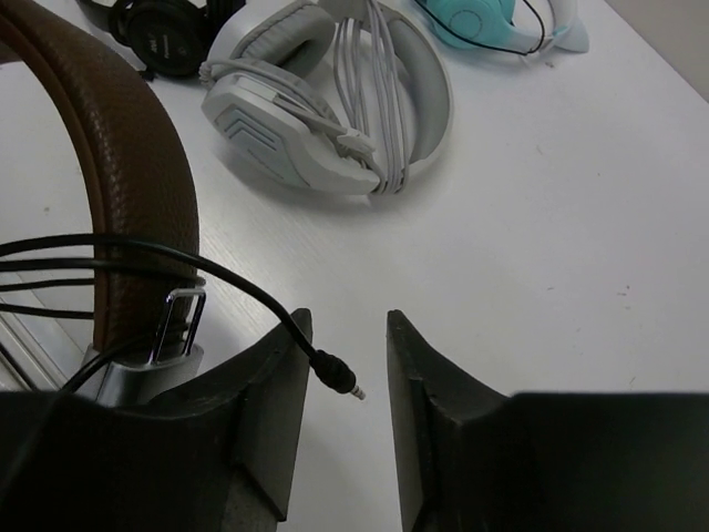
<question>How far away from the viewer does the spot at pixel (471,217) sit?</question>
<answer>42.6 centimeters</answer>
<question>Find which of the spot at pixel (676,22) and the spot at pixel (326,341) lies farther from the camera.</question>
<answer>the spot at pixel (676,22)</answer>
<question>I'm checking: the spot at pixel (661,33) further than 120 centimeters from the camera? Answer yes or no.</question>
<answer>no</answer>
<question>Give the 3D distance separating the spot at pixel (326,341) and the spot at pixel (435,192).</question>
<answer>17.9 centimeters</answer>
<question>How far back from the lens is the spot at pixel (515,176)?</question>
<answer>44.9 centimeters</answer>
